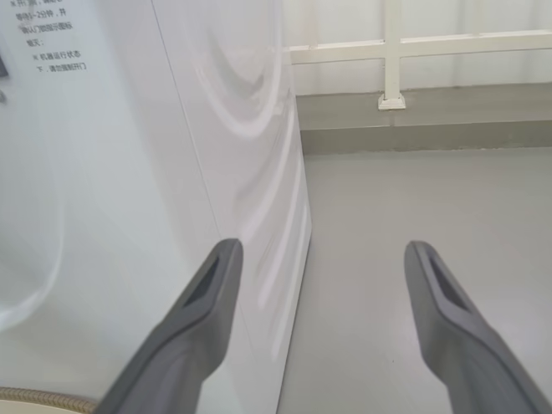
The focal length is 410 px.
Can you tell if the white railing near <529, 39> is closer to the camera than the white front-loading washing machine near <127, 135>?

No

